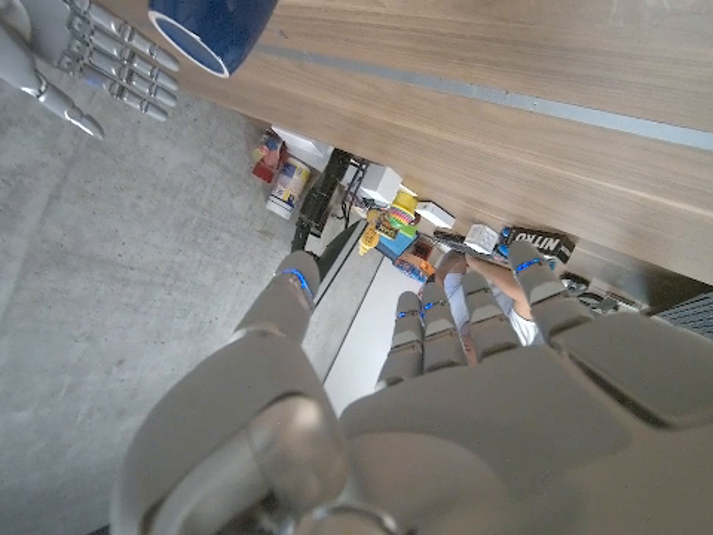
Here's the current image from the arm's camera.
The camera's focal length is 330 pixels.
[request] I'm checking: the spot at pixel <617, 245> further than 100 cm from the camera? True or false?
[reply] false
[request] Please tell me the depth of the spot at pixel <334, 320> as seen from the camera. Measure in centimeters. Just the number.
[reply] 233.6
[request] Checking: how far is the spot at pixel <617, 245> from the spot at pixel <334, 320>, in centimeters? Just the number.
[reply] 197.6
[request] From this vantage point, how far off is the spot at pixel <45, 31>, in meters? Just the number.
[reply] 0.357
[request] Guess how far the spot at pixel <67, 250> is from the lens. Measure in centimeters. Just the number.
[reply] 86.1
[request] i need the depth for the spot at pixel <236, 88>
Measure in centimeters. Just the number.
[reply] 68.7
